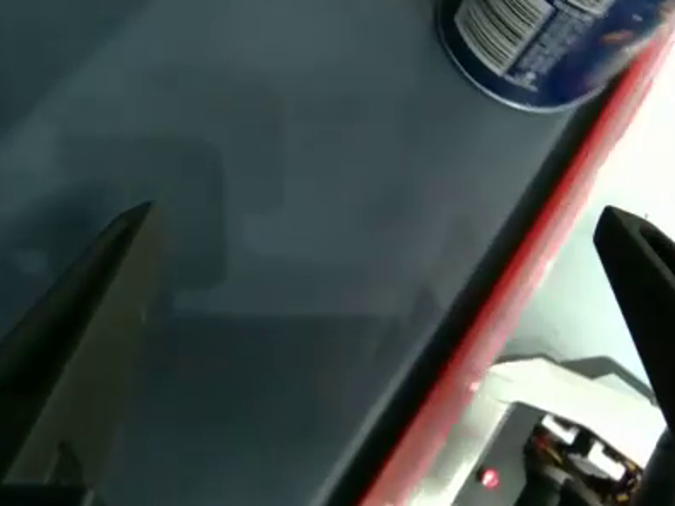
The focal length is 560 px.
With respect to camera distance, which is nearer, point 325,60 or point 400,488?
point 400,488

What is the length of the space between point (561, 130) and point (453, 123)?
0.129 feet

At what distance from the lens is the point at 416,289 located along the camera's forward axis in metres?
0.171

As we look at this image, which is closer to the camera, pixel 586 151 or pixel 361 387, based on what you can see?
pixel 361 387

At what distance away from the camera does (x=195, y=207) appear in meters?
0.172

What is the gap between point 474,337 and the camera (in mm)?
166

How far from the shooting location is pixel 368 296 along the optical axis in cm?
16.8

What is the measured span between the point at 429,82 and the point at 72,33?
12.1cm

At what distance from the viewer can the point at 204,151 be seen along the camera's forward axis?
17.7 centimetres

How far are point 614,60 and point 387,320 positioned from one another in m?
0.105

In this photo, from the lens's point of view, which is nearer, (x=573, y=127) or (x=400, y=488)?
(x=400, y=488)

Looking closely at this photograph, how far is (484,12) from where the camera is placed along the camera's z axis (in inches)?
6.73

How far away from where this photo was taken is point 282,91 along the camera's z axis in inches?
7.32

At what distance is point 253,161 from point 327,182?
0.024m

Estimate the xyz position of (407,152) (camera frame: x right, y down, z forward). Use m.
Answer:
(0.023, -0.033, 0.183)

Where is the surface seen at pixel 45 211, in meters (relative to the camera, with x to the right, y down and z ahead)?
(-0.087, -0.013, 0.167)

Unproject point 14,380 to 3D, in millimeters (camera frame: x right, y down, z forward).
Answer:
(-48, 19, 84)

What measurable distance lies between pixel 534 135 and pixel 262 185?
0.308ft

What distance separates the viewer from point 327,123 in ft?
0.603

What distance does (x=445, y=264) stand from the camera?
0.174 m
